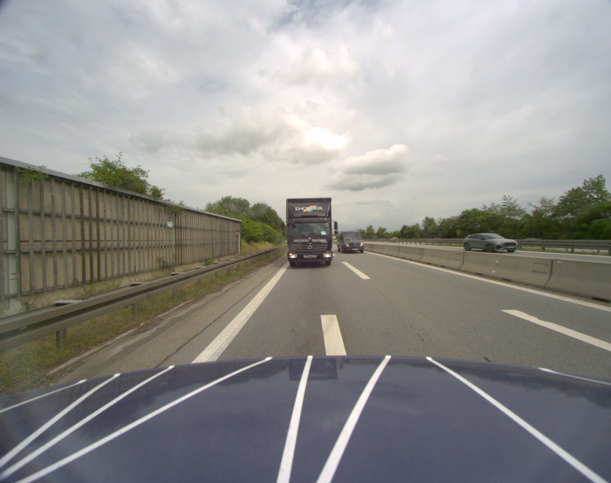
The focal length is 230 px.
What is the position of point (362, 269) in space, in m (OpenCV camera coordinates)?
(2.83, 1.40, 11.36)

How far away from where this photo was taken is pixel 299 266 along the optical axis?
13.6 m

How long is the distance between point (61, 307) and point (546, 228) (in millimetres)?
66325

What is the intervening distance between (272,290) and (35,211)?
562 cm

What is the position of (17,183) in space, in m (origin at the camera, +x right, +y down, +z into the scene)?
(-5.40, -1.09, 4.45)

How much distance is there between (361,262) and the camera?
14573 millimetres

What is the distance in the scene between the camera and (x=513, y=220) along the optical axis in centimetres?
5343

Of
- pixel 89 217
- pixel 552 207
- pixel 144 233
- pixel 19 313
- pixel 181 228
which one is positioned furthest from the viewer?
pixel 552 207

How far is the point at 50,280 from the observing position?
16.3 feet

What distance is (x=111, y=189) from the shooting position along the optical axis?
6.34 meters

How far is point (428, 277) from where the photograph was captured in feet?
29.0

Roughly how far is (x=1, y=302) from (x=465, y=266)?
42.8 ft

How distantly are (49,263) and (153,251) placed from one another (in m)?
3.22

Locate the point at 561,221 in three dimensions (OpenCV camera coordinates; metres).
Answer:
(49.02, -3.75, 43.01)

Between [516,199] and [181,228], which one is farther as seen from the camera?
[516,199]

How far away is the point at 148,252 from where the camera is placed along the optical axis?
7.97 m

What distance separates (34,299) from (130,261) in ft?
8.41

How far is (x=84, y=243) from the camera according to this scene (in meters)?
5.75

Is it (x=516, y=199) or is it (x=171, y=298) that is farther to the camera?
(x=516, y=199)

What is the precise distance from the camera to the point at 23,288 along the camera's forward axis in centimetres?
454

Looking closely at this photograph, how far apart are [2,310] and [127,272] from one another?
272 cm

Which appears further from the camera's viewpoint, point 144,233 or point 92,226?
point 144,233

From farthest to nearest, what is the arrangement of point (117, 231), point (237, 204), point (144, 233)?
point (237, 204) > point (144, 233) > point (117, 231)
